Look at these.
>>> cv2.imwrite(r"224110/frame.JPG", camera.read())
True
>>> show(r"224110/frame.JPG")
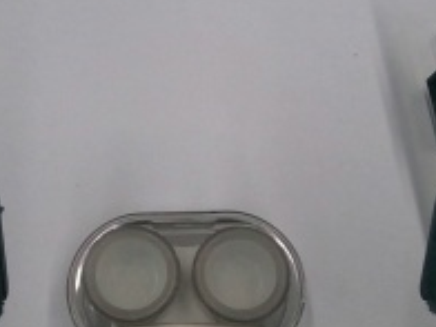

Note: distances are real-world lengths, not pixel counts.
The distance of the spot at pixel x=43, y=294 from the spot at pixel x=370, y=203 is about 10.8 cm.
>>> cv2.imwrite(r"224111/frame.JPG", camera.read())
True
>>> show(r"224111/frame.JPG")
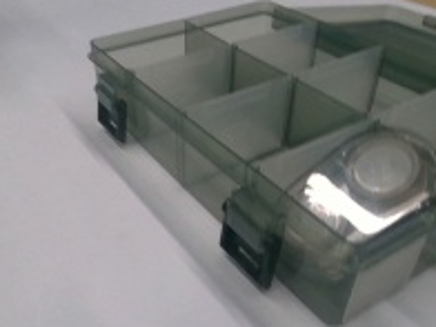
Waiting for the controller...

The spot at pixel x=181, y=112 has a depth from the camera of 20.3 cm.
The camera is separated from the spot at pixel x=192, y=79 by 26.2 cm.
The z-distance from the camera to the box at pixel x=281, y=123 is 24.7 cm.
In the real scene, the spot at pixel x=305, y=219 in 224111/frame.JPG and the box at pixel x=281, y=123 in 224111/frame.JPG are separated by 10.1 cm, point to point.
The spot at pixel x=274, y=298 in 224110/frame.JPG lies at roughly 13.0 cm from the camera.
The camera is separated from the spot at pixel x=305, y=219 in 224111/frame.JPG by 15.3 cm.
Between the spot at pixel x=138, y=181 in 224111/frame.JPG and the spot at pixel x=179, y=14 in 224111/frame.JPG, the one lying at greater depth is the spot at pixel x=179, y=14 in 224111/frame.JPG.
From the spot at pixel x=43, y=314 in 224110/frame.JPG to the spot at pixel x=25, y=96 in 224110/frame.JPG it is 7.7 cm.
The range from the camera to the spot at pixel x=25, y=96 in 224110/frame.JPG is 16.8 cm.
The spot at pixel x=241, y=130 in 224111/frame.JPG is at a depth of 23.2 cm.
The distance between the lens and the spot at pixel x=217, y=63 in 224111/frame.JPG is 26.6 cm.
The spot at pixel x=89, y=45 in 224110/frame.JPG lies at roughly 17.8 cm from the camera.
